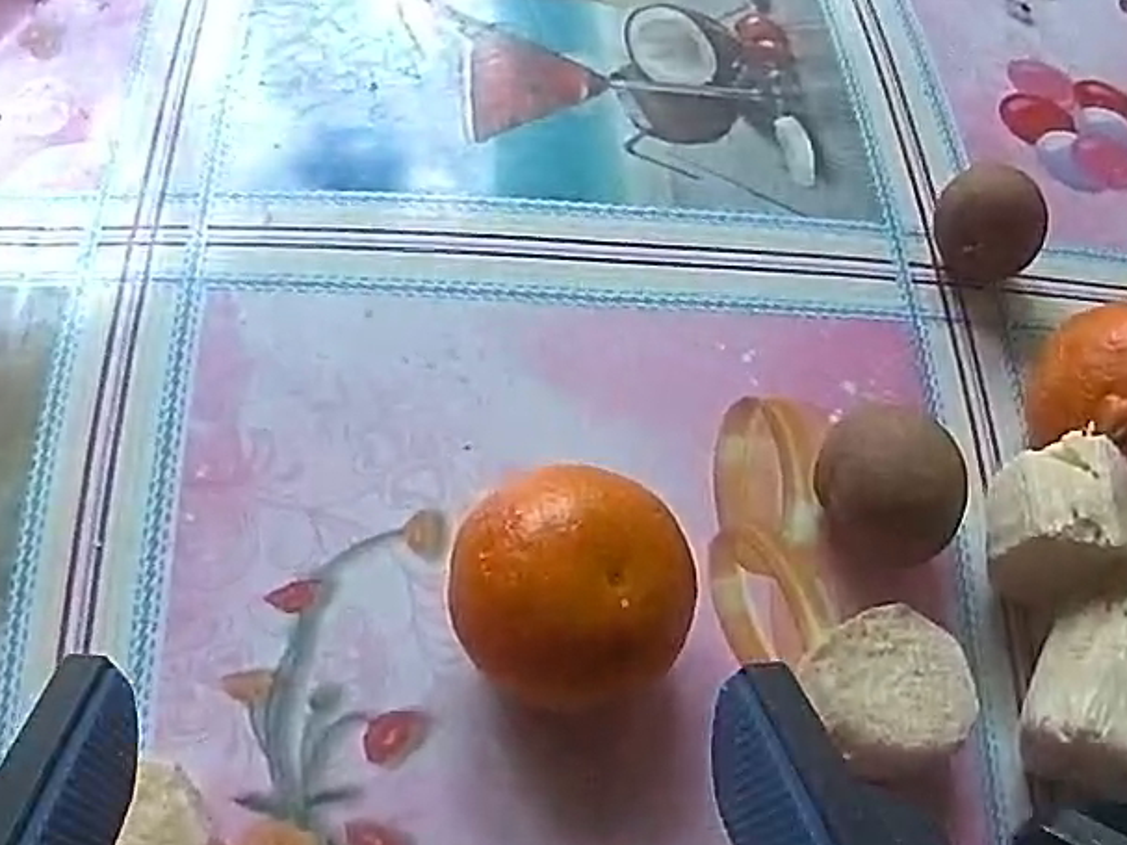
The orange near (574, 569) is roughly 33 millimetres across.
